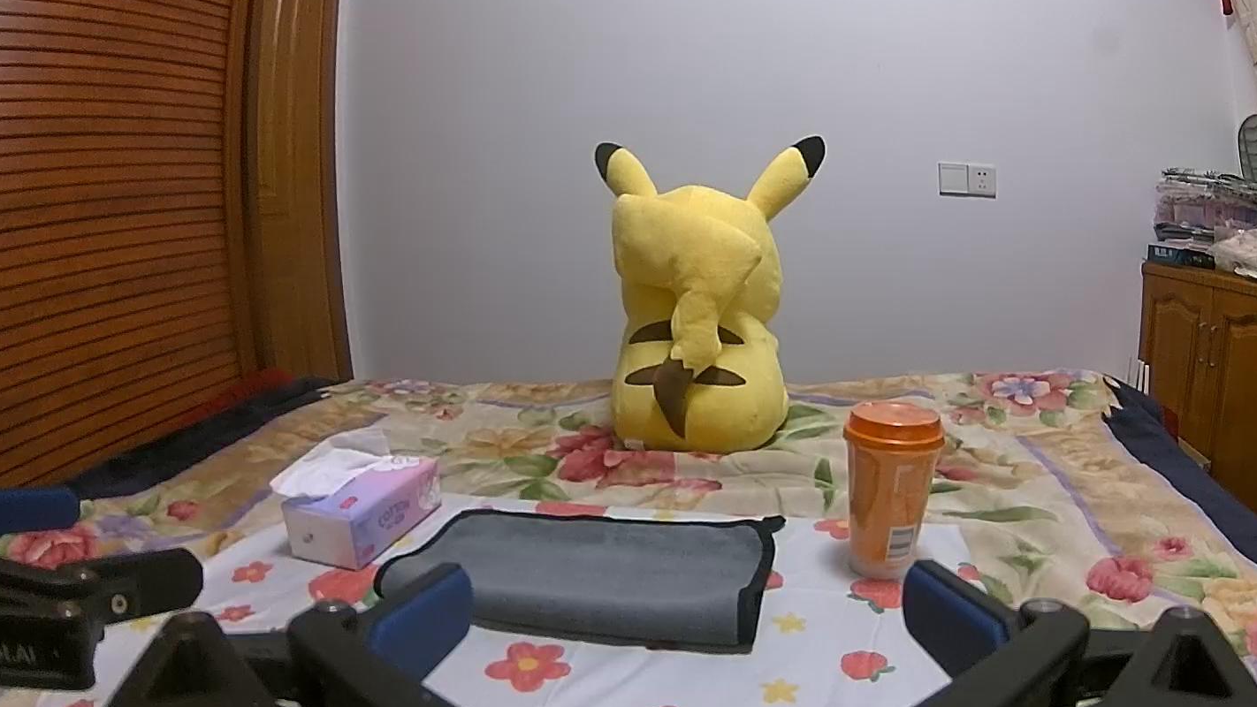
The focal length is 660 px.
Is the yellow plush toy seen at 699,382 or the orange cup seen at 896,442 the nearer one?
orange cup
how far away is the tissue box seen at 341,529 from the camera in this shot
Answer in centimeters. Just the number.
52
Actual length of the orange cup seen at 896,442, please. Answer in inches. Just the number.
6
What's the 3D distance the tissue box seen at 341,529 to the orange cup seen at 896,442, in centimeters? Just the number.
48
